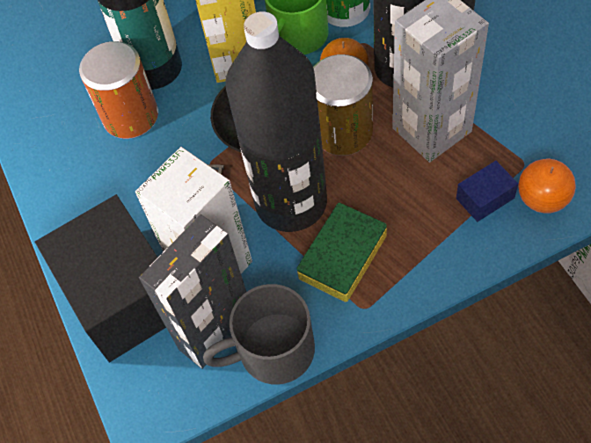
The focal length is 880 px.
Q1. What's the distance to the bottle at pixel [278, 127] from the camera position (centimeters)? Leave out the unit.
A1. 85.3

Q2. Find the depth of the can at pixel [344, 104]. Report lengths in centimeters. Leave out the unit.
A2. 99.1

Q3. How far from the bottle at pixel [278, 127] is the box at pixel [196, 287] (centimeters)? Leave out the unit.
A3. 17.4

